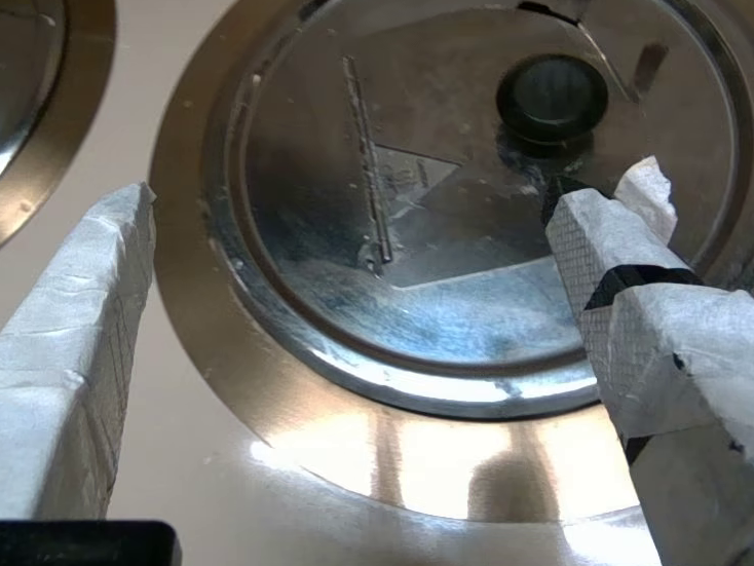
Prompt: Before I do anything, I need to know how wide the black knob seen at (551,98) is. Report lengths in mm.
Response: ~44 mm

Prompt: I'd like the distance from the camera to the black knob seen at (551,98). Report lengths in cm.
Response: ~26.4 cm

